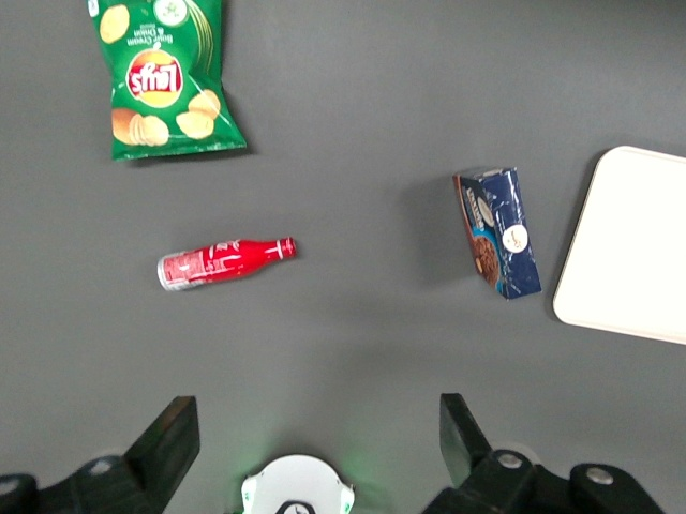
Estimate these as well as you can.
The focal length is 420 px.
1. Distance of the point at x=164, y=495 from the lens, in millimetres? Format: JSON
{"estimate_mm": 122}
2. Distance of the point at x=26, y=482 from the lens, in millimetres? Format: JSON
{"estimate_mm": 99}
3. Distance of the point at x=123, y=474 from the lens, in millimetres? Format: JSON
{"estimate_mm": 102}
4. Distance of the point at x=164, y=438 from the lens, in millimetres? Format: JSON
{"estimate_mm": 124}
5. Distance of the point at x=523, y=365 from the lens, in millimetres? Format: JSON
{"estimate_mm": 575}
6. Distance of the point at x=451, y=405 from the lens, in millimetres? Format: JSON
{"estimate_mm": 135}
